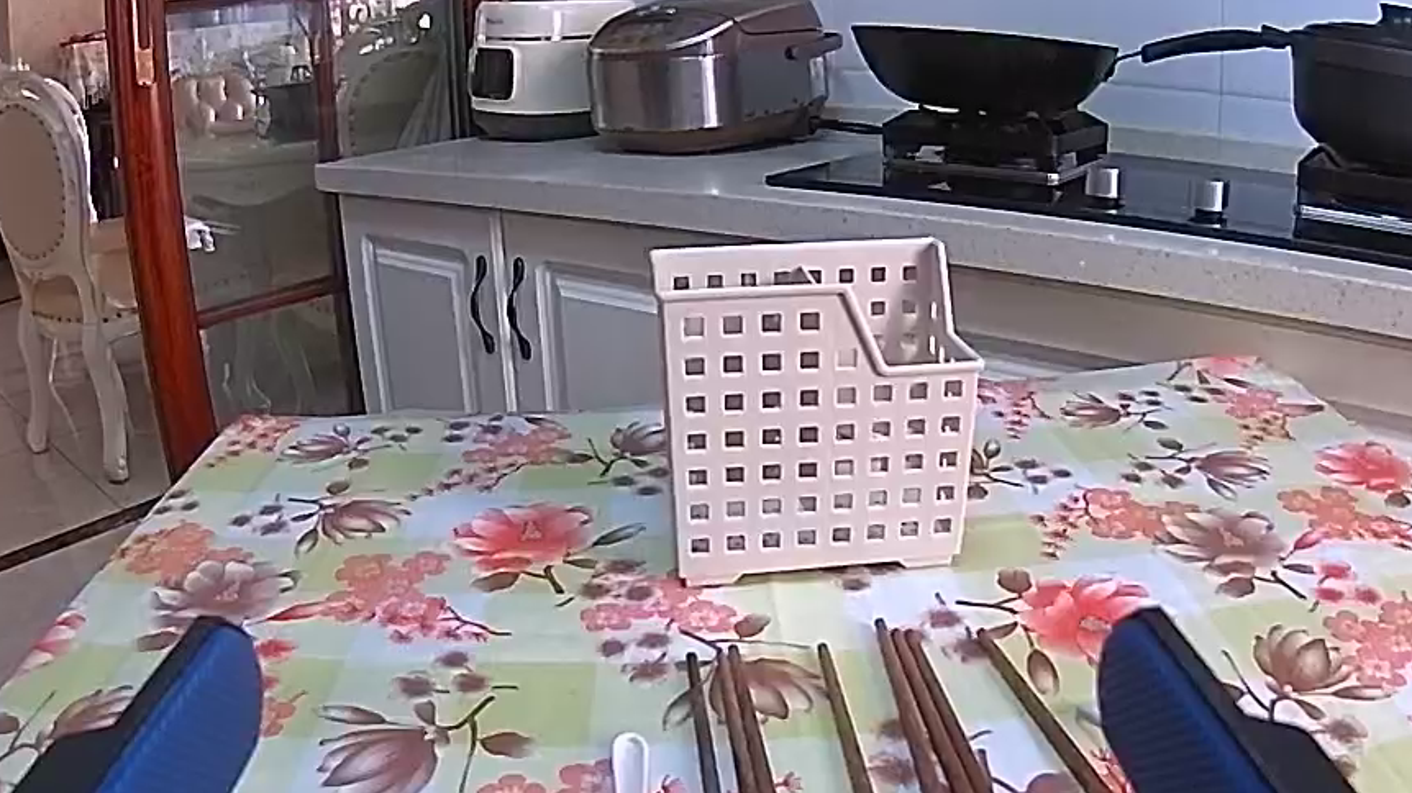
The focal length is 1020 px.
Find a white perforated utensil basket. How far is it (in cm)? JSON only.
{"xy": [817, 361], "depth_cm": 44.6}
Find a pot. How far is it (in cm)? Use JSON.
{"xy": [1391, 94], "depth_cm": 74.7}
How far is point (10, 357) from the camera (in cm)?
324.0
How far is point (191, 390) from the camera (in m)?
1.46
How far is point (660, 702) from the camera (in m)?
0.40
